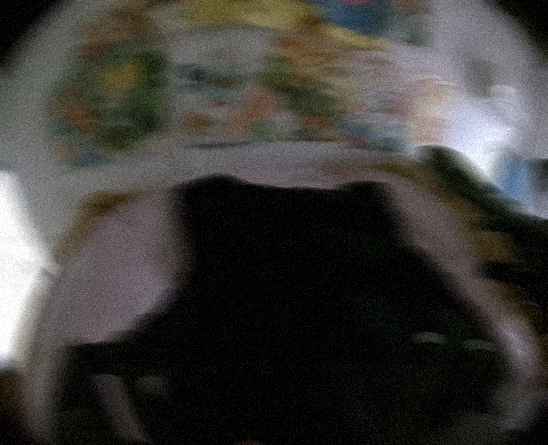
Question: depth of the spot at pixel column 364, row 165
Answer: Roughly 743 millimetres

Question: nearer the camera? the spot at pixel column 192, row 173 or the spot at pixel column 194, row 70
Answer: The spot at pixel column 194, row 70

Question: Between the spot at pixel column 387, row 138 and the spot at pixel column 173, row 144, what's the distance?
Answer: Roughly 778 millimetres

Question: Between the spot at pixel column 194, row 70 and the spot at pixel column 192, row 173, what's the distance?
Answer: Roughly 333 millimetres

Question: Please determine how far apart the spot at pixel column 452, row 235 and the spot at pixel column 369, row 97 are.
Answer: Roughly 530 millimetres

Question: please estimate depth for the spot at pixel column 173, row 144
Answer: Roughly 555 millimetres

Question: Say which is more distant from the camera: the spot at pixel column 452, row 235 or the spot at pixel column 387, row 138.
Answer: The spot at pixel column 387, row 138

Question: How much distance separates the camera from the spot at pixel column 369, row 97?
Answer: Roughly 577 millimetres

